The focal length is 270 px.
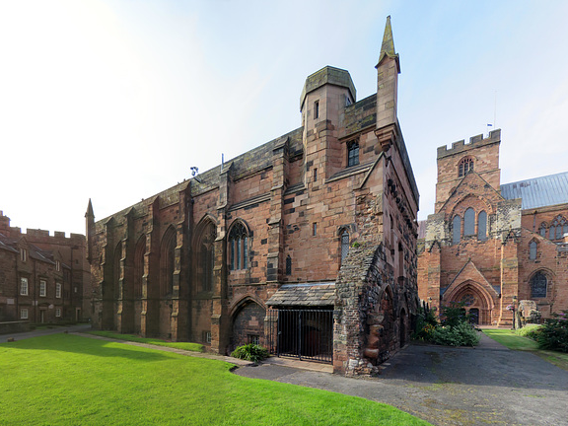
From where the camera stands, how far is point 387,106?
1109 cm

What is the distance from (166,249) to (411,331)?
18284 mm

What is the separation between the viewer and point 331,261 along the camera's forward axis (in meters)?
11.7

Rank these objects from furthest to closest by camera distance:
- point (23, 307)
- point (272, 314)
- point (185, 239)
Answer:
point (23, 307)
point (185, 239)
point (272, 314)

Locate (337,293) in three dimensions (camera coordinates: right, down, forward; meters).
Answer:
(1.83, 2.71, 9.16)

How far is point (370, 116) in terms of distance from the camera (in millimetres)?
11803

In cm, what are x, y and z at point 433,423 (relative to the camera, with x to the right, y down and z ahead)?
(294, 413, 525)

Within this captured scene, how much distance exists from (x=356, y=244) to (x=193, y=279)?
12902 millimetres

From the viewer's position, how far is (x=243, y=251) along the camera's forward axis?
15645 mm

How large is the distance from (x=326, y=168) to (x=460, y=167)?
29.7m

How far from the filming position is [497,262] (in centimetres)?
2759

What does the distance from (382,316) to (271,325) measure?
5376 mm

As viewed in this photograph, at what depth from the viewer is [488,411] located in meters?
5.77

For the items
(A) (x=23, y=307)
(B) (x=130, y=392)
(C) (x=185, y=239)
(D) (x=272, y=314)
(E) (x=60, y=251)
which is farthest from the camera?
(E) (x=60, y=251)

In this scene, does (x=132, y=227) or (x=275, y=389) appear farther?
(x=132, y=227)

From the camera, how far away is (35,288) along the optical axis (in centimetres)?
3088

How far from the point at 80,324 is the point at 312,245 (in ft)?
120

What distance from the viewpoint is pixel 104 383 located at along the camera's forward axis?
25.2ft

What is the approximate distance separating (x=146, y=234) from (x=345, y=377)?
1929 cm

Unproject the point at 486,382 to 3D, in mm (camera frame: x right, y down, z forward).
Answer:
(5976, 4980, 7828)

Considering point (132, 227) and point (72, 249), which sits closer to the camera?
point (132, 227)

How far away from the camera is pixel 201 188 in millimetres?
19070

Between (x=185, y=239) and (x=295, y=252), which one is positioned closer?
(x=295, y=252)
